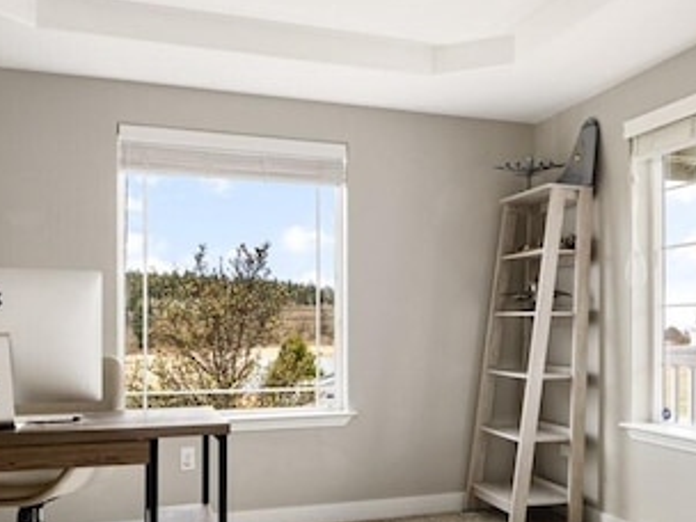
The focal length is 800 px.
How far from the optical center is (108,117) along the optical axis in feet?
14.3

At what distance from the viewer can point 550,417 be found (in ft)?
15.2

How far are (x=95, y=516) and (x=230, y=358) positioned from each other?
105 cm

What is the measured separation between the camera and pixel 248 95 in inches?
180

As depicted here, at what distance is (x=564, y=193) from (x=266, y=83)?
1674 mm

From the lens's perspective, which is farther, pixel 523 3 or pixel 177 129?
pixel 177 129

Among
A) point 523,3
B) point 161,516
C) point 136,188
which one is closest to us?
point 161,516

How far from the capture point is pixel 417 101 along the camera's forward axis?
4.63 meters

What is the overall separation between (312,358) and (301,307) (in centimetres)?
30

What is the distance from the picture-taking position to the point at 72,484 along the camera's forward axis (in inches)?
134

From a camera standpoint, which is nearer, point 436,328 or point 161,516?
point 161,516

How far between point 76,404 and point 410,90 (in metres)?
2.38

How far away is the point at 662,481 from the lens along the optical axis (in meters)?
3.61

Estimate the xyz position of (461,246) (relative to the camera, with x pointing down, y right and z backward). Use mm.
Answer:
(-86, 696, -4840)

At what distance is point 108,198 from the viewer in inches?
171

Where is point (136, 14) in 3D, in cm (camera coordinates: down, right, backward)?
(-108, -92, -381)

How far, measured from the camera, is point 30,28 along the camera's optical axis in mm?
3709

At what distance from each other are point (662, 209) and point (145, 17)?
8.52 feet

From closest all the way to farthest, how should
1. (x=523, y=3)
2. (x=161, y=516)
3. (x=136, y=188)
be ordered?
(x=161, y=516) → (x=523, y=3) → (x=136, y=188)

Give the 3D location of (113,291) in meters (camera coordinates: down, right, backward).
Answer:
(0.17, -1.19, -4.29)

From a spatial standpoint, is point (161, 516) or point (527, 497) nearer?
point (161, 516)

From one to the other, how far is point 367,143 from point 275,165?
553 mm

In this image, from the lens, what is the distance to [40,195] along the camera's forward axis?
13.9 ft
